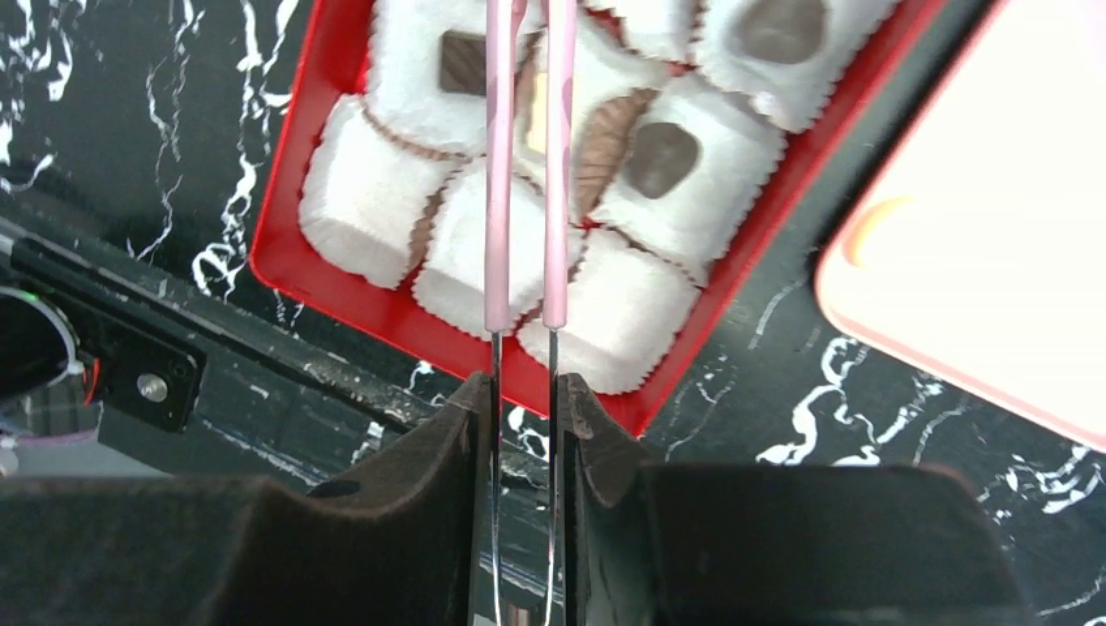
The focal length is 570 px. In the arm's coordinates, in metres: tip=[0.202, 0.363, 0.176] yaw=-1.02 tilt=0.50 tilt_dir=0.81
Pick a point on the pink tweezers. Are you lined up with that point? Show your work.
Pink tweezers: at (554, 312)
Going straight down, the gripper lands at: (575, 245)
Offset right in the image ~ 0.008 m, ignoring height (the point only appears left of the landing spot because of the viewpoint)
Offset up in the image ~ 0.019 m, ignoring height (the point only appears below the landing spot because of the viewpoint)
Image right, in the arm's axes = (cos(yaw), sin(yaw)) = (cos(-1.02), sin(-1.02)) = (0.523, -0.852)
Image up, in the arm's axes = (-sin(yaw), cos(yaw)) = (0.852, 0.523)
Move = offset right * image right + offset up * image up = 0.008 * (0.523, -0.852) + 0.019 * (0.852, 0.523) = (0.020, 0.003) m
New position = tip + move = (0.202, 0.363) + (0.020, 0.003) = (0.222, 0.366) m
Distance to move = sqrt(0.020**2 + 0.003**2) = 0.02022 m
Lined up (within 0.02 m)? 0.02022 >= 0.02, so no
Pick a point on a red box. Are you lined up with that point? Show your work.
Red box: at (381, 312)
Going straight down, the gripper lands at: (575, 245)
Offset right in the image ~ -0.093 m
Offset up in the image ~ -0.031 m
Image right, in the arm's axes = (cos(yaw), sin(yaw)) = (cos(-1.02), sin(-1.02)) = (0.523, -0.852)
Image up, in the arm's axes = (-sin(yaw), cos(yaw)) = (0.852, 0.523)
Move = offset right * image right + offset up * image up = -0.093 * (0.523, -0.852) + (-0.031) * (0.852, 0.523) = (-0.075, 0.063) m
New position = tip + move = (0.202, 0.363) + (-0.075, 0.063) = (0.127, 0.426) m
Distance to move = sqrt((-0.075)**2 + 0.063**2) = 0.098 m
Lined up (within 0.02 m)? 0.098 >= 0.02, so no
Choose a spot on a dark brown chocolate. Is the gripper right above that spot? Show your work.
Dark brown chocolate: at (462, 65)
Going straight down, the gripper lands at: (575, 245)
Offset right in the image ~ -0.052 m
Offset up in the image ~ 0.083 m
Image right, in the arm's axes = (cos(yaw), sin(yaw)) = (cos(-1.02), sin(-1.02)) = (0.523, -0.852)
Image up, in the arm's axes = (-sin(yaw), cos(yaw)) = (0.852, 0.523)
Move = offset right * image right + offset up * image up = -0.052 * (0.523, -0.852) + 0.083 * (0.852, 0.523) = (0.044, 0.088) m
New position = tip + move = (0.202, 0.363) + (0.044, 0.088) = (0.246, 0.451) m
Distance to move = sqrt(0.044**2 + 0.088**2) = 0.098 m
Lined up (within 0.02 m)? 0.098 >= 0.02, so no
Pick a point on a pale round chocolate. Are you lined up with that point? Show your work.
Pale round chocolate: at (777, 33)
Going straight down, the gripper lands at: (575, 245)
Offset right in the image ~ 0.082 m
Offset up in the image ~ 0.094 m
Image right, in the arm's axes = (cos(yaw), sin(yaw)) = (cos(-1.02), sin(-1.02)) = (0.523, -0.852)
Image up, in the arm's axes = (-sin(yaw), cos(yaw)) = (0.852, 0.523)
Move = offset right * image right + offset up * image up = 0.082 * (0.523, -0.852) + 0.094 * (0.852, 0.523) = (0.123, -0.021) m
New position = tip + move = (0.202, 0.363) + (0.123, -0.021) = (0.325, 0.342) m
Distance to move = sqrt(0.123**2 + (-0.021)**2) = 0.125 m
Lined up (within 0.02 m)? 0.125 >= 0.02, so no
